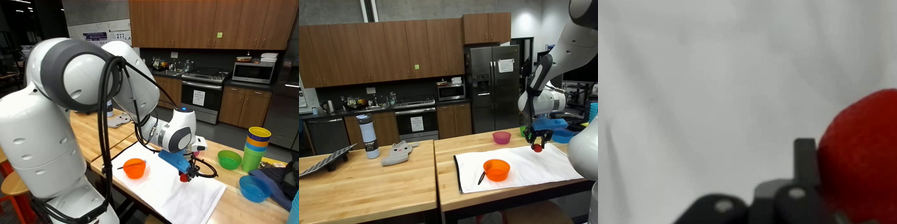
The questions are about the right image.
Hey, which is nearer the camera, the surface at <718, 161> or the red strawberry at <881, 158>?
The red strawberry at <881, 158>.

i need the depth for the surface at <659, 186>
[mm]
245 mm.

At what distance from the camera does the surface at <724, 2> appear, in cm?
20.5 cm.

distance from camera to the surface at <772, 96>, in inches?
8.6 in.

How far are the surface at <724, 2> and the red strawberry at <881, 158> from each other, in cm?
9.9 cm.

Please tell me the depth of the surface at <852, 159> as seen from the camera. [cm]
15.2 cm.

